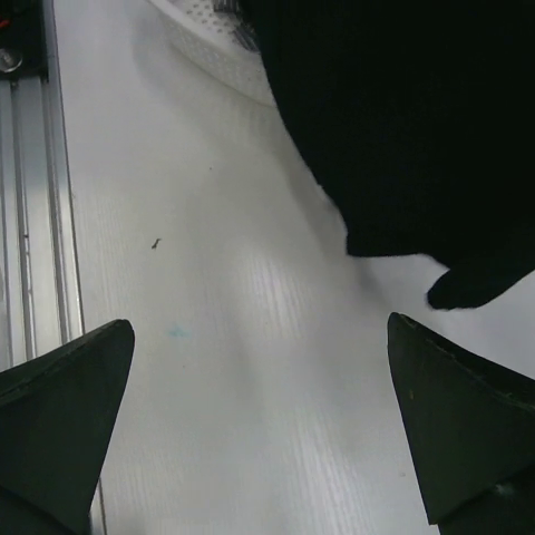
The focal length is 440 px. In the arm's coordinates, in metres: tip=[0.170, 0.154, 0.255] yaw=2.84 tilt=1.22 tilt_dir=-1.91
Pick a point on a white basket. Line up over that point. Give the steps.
White basket: pixel (198, 30)
Spot straight below the gripper: (242, 390)
Offset right in the image: about -0.045 m
Offset up in the image: about 0.292 m
Image right, in the arm's axes = (cos(yaw), sin(yaw)) = (cos(2.84), sin(2.84)) = (-0.955, 0.297)
Image up, in the arm's axes = (-sin(yaw), cos(yaw)) = (-0.297, -0.955)
Move = offset right * image right + offset up * image up = -0.045 * (-0.955, 0.297) + 0.292 * (-0.297, -0.955) = (-0.044, -0.292) m
Target = tip + move = (0.170, 0.154) + (-0.044, -0.292) = (0.126, -0.138) m
Distance to move = sqrt((-0.044)^2 + (-0.292)^2) = 0.295 m
Lined up before moving (within 0.02 m)? 0.295 >= 0.02, so no
